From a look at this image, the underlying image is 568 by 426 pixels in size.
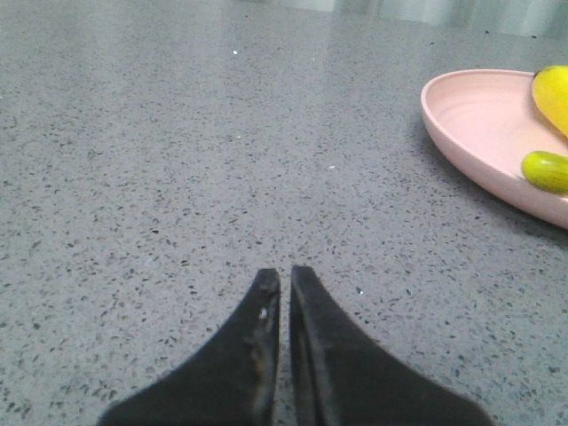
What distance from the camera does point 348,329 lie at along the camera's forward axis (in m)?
0.080

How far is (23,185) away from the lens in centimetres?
21.5

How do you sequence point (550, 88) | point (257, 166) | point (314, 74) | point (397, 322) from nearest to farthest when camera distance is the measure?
point (397, 322), point (257, 166), point (550, 88), point (314, 74)

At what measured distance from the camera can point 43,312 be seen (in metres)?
0.156

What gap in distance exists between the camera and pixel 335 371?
0.065 metres

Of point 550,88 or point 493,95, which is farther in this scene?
point 493,95

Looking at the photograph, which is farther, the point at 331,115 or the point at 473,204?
the point at 331,115

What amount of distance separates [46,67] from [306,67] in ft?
0.700

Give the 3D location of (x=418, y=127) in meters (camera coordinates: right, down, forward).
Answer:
(0.096, -0.049, 0.316)

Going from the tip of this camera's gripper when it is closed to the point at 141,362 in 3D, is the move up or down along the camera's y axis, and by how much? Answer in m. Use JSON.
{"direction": "down", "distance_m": 0.022}

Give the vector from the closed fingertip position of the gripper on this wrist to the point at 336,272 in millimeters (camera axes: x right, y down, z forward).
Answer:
(23, 0, 71)

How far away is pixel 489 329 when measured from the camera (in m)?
0.170

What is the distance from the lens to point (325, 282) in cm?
18.2

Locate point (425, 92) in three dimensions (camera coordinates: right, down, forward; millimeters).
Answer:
(93, -67, 289)

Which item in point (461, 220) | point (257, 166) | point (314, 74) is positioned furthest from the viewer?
point (314, 74)

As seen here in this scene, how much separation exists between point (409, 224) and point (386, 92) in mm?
179

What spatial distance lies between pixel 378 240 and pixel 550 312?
7.4 centimetres

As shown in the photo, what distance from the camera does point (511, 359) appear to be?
0.523 feet

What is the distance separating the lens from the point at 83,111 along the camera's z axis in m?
0.284

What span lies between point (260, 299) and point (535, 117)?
32.1 cm

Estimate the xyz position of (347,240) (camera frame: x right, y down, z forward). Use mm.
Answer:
(29, 21, 205)

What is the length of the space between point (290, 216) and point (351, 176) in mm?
55

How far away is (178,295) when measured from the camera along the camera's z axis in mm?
168

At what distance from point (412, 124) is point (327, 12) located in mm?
336

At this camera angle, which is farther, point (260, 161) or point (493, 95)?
point (493, 95)

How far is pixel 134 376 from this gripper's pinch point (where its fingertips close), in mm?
58

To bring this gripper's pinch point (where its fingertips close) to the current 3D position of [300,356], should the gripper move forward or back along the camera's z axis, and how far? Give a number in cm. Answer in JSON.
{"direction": "back", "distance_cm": 2.5}
